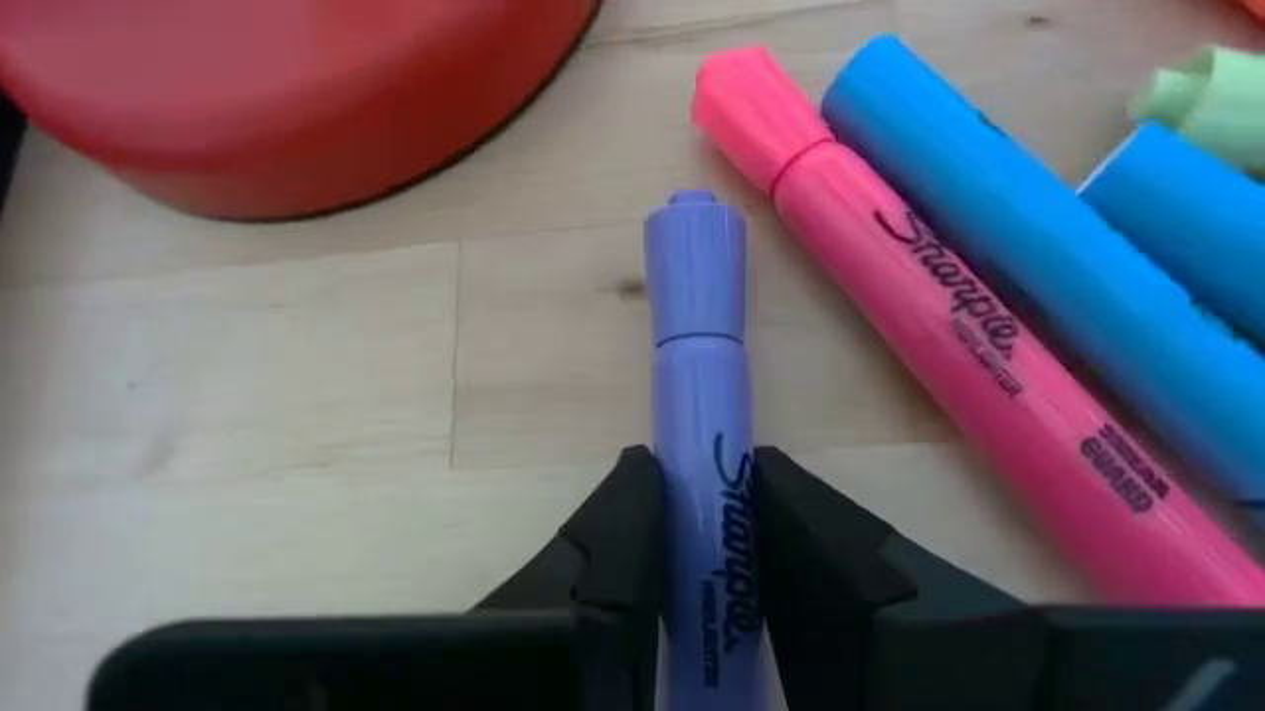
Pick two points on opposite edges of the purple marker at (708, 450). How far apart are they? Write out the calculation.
True span: about 1.4 cm
Opposite edges: (656, 452), (751, 449)
Span in the image = sqrt((751 - 656)^2 + (452 - 449)^2) = 95 px
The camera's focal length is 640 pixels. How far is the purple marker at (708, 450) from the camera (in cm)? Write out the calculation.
Distance from the camera = focal length * true span / span in the image = 640 * 1.4 / 95 = 9.4 cm
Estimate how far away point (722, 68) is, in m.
0.112
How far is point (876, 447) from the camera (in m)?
0.110
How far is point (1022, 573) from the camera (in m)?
0.103
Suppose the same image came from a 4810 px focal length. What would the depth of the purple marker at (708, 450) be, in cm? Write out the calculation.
Distance from the camera = focal length * true span / span in the image = 4810 * 1.4 / 95 = 70.9 cm
